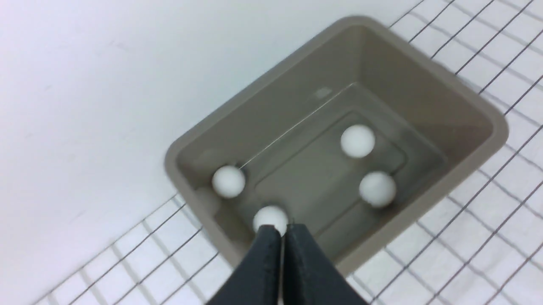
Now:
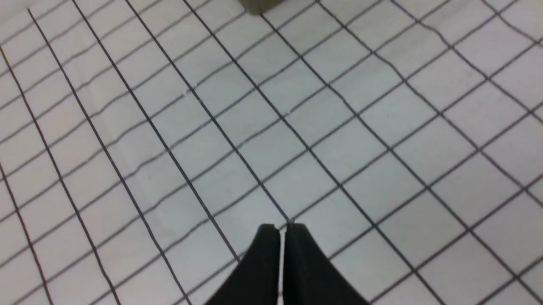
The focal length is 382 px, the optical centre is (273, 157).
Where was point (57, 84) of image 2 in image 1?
out of view
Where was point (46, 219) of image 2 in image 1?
out of view
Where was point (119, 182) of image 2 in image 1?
out of view
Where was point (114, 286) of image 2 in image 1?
out of view
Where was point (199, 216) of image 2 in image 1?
out of view
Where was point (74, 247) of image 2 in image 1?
out of view
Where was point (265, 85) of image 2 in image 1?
out of view
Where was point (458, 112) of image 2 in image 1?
out of view
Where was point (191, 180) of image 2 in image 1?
out of view
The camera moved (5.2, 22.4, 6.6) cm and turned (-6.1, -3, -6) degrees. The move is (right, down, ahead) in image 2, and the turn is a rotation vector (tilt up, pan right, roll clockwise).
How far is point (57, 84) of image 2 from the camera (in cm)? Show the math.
Same point in image 1: out of view, so can't triangulate
Depth ≈ 39.6 cm
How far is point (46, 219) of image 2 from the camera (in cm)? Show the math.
Same point in image 1: out of view, so can't triangulate
Depth ≈ 34.0 cm
